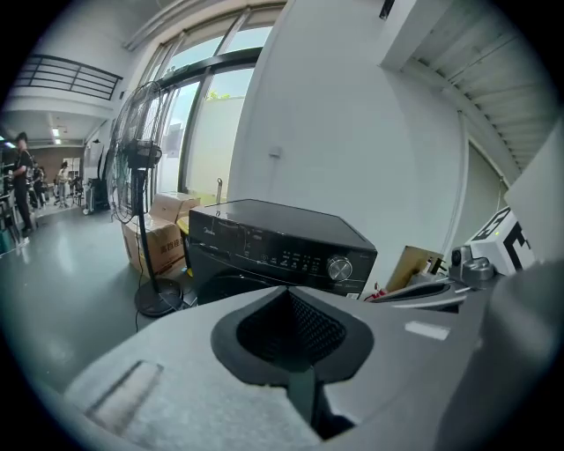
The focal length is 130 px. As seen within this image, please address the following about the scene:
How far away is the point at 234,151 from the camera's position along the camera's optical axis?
1.017 meters

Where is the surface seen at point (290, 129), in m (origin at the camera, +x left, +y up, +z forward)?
(-0.054, 0.739, 0.926)

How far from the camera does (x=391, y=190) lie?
90.1 cm

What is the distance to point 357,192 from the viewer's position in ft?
3.144

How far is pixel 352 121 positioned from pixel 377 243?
1038 mm

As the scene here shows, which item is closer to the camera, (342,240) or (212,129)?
(342,240)

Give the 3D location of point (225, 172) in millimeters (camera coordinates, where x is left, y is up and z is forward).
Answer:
(644, 559, 1355)

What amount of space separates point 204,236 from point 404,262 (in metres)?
1.538

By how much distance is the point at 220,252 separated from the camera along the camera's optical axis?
0.380 m

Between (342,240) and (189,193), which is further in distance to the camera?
(189,193)

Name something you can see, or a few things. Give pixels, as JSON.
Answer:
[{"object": "washer door", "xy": [221, 283]}]

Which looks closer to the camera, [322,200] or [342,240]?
[342,240]

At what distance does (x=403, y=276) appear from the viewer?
0.985 meters

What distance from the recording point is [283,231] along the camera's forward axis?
0.342 metres

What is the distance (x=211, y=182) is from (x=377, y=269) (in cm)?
199.5

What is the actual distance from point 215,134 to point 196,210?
1.444 metres

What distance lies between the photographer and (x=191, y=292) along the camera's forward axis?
2.987 feet

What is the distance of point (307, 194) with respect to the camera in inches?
40.37
